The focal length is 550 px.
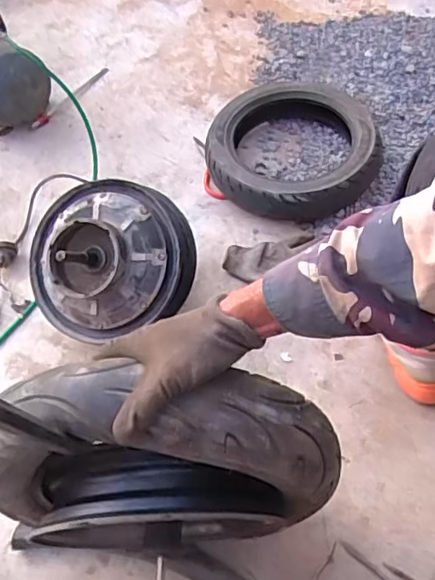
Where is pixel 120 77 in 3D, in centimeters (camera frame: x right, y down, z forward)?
(-24.4, -54.0, 136.4)

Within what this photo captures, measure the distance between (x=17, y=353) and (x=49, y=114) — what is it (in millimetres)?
635

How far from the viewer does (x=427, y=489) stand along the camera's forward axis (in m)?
0.786

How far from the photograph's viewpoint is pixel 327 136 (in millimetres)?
1170

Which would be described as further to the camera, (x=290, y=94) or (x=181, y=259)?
(x=290, y=94)

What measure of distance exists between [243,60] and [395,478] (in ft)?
3.462

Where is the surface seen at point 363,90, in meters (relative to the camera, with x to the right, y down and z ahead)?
(0.347, -0.474, 1.222)

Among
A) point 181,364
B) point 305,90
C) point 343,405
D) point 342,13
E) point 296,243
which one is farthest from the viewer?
point 342,13

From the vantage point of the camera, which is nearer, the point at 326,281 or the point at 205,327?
the point at 326,281

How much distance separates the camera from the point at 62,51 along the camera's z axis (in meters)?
1.455

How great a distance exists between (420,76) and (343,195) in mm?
458

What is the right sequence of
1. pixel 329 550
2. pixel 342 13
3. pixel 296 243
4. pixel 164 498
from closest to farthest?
pixel 164 498
pixel 329 550
pixel 296 243
pixel 342 13

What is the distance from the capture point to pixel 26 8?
1587mm

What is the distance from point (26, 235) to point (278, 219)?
1.589ft

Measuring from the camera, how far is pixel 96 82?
137.2 centimetres

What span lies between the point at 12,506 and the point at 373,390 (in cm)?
51.4

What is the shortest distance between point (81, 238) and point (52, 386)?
397 millimetres

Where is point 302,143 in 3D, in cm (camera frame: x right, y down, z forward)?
(19.1, -32.8, 118.3)

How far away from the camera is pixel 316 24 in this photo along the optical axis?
1424 mm

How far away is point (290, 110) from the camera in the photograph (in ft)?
3.872

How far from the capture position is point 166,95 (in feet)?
4.359

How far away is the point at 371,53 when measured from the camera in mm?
1294

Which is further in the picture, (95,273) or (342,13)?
(342,13)
